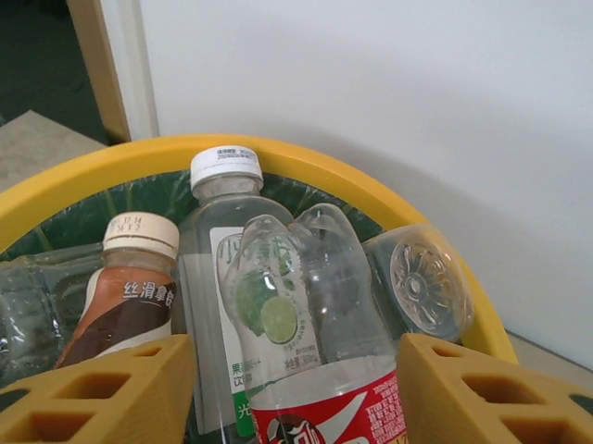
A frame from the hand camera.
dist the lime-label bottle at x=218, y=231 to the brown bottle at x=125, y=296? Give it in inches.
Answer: 2.0
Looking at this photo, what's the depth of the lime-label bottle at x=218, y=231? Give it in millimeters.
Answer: 176
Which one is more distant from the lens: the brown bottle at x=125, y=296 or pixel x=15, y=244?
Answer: pixel x=15, y=244
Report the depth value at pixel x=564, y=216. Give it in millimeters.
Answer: 389
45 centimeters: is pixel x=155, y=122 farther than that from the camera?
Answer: Yes
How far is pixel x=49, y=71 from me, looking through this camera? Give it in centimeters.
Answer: 197.9
